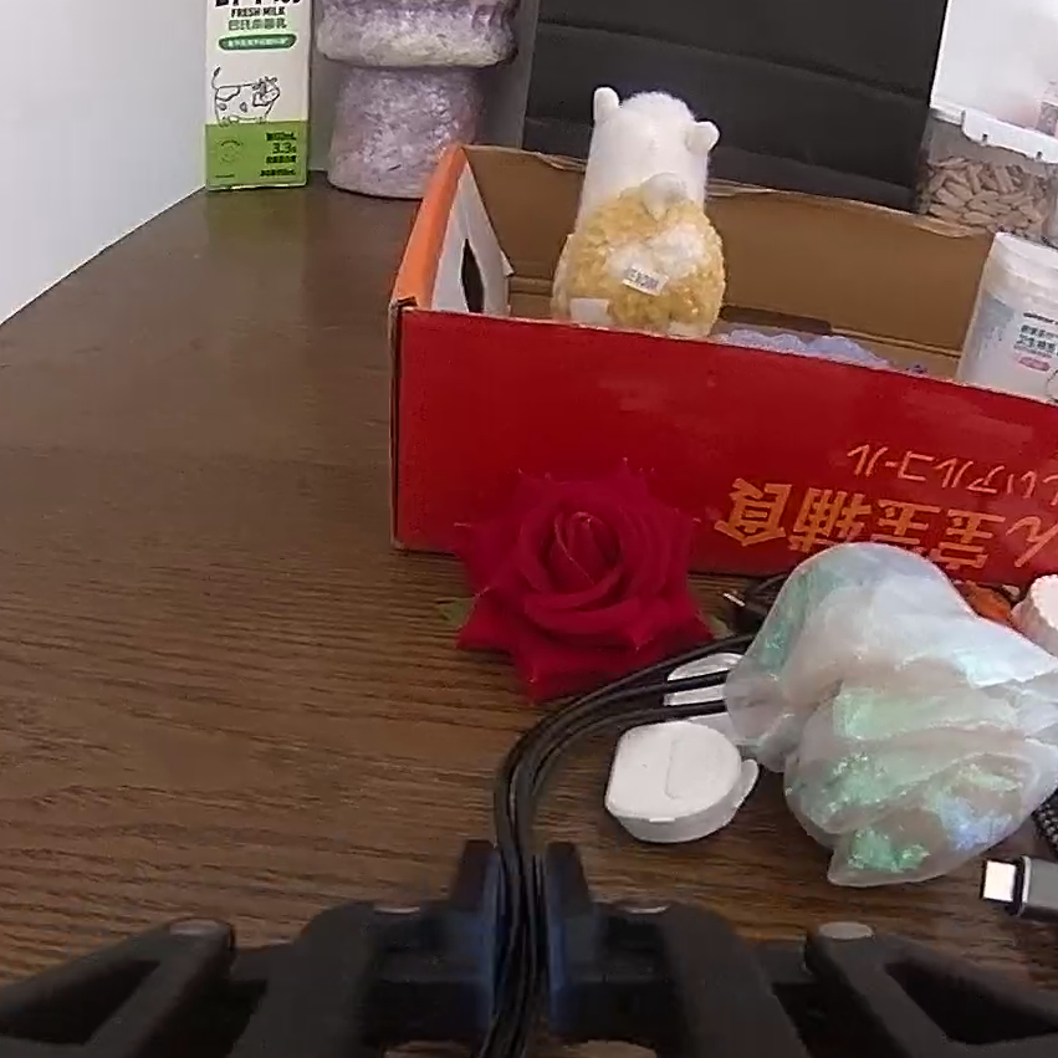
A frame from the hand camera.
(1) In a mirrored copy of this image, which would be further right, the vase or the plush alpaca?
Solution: the vase
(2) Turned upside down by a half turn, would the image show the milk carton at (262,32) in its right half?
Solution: yes
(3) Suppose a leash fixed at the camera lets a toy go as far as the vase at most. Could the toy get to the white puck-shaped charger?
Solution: yes
